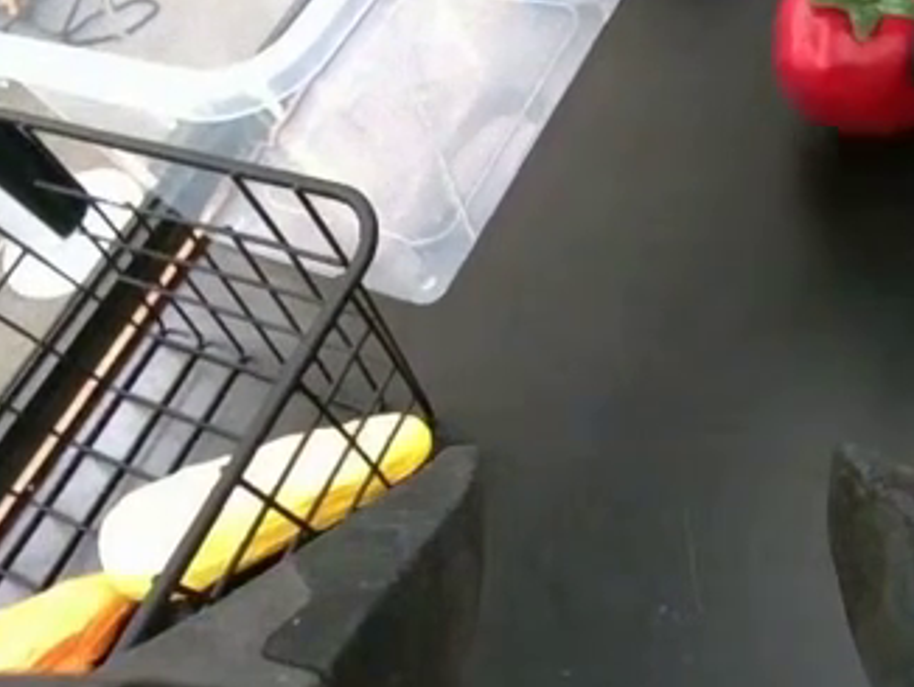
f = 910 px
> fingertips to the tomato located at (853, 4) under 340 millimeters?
yes
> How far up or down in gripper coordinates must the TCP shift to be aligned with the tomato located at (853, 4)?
53 millimeters up
